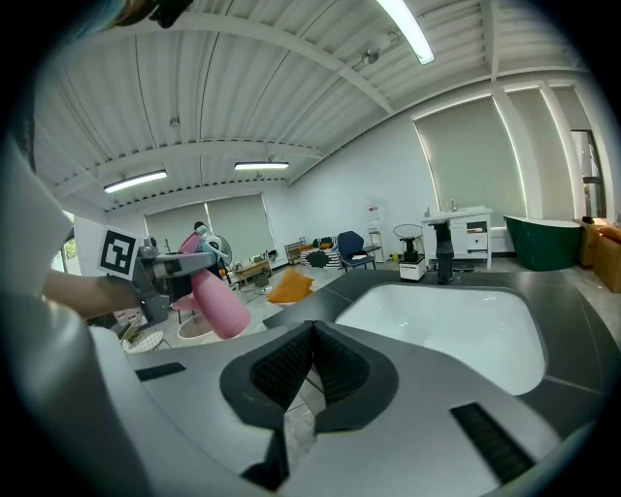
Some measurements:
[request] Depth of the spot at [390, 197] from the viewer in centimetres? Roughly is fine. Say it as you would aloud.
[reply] two hundred sixty-five centimetres
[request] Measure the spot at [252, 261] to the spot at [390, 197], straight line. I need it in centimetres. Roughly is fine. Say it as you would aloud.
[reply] four hundred twelve centimetres
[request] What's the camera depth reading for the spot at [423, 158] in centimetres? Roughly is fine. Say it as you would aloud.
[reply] one hundred ninety-seven centimetres
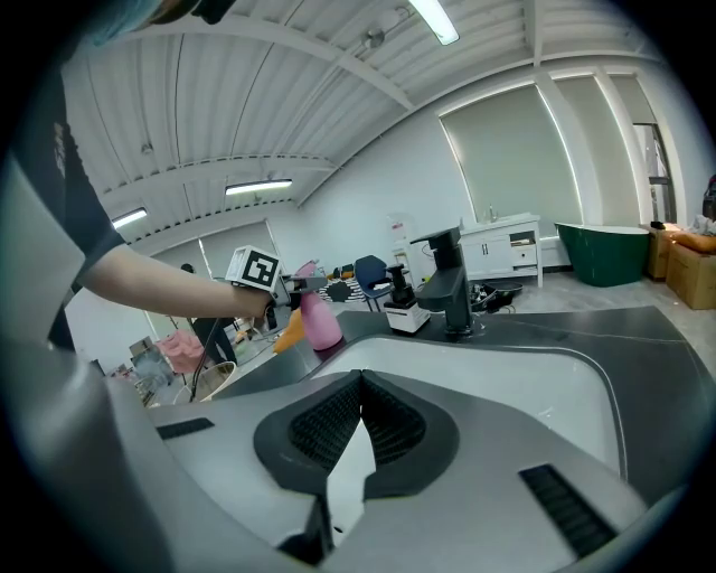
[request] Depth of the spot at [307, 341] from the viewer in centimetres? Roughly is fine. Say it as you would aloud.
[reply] forty-eight centimetres
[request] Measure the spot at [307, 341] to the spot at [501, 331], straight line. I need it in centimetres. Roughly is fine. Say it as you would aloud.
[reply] forty-eight centimetres
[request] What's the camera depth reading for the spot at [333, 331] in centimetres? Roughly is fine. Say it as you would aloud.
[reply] forty-one centimetres
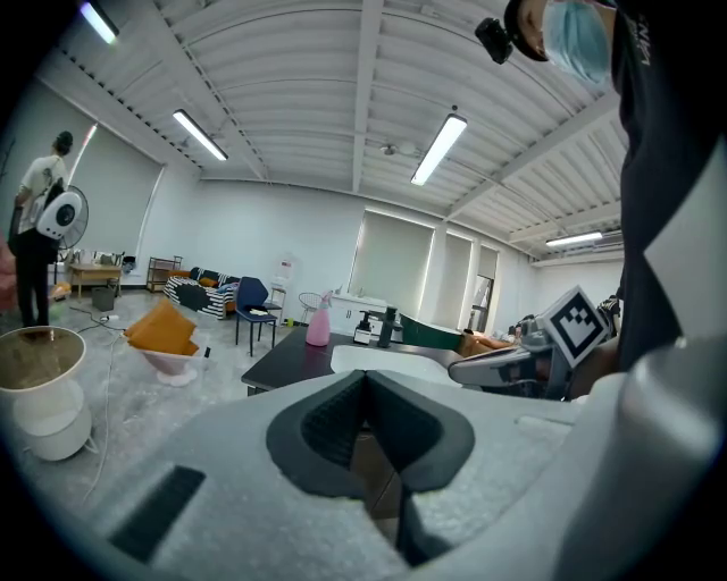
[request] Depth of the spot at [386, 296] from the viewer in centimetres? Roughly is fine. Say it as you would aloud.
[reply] three hundred forty-four centimetres
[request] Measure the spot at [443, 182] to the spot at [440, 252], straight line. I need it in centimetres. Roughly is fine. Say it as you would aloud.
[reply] one hundred forty-nine centimetres
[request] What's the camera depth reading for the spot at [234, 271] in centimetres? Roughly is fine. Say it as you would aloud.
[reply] three hundred four centimetres
